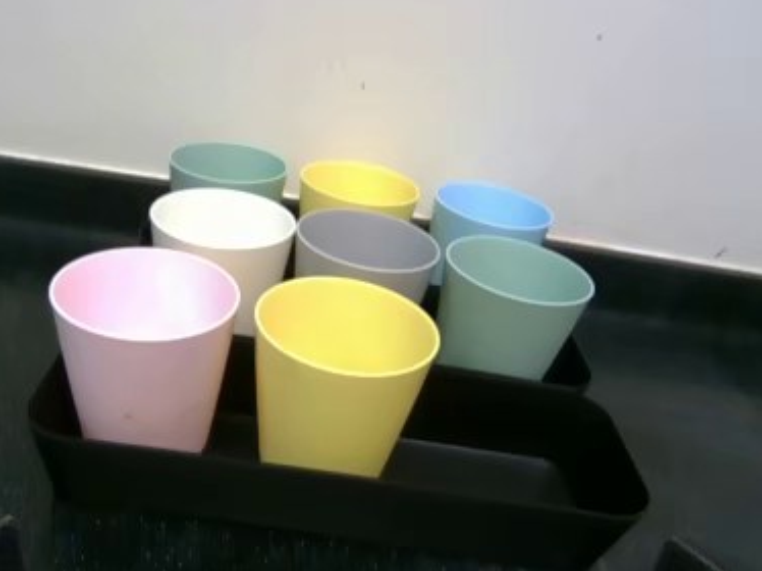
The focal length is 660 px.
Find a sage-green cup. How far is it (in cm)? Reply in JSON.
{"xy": [516, 331], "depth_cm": 32.3}
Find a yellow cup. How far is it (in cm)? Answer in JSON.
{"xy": [345, 335], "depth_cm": 30.1}
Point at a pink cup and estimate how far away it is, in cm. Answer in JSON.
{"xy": [145, 298], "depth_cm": 30.2}
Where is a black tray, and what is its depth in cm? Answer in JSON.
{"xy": [508, 514], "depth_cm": 26.7}
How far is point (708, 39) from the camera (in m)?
0.41
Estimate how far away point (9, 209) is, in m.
0.48
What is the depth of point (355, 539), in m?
0.29
